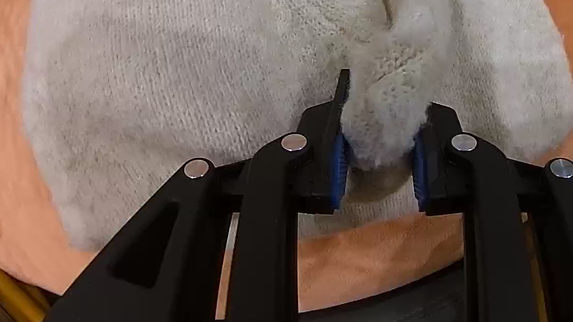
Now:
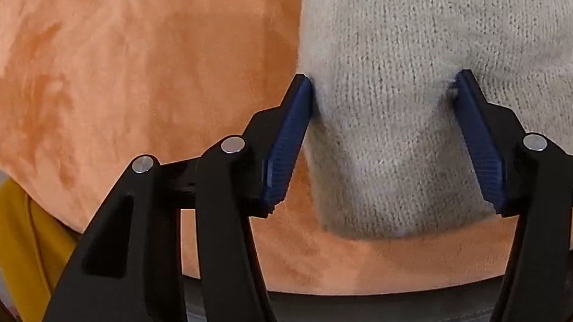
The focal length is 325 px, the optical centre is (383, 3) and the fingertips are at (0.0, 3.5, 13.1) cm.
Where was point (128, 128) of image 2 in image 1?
[20, 178]
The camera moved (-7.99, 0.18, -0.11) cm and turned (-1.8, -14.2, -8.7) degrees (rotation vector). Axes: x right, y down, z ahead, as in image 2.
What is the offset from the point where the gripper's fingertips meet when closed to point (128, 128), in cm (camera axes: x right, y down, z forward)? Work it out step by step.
Match in image 1: (20, 178)
Lens distortion: too large to triangulate
Estimated depth ≈ 14.7 cm
Right of the camera ≈ -16.2 cm
Down from the camera ≈ 8.0 cm
From the fingertips = (right, down, depth) − fingertips = (-16.2, 8.0, 14.7) − (0.0, 3.5, 13.1) = (-16.2, 4.5, 1.6) cm
Between the fingers? no
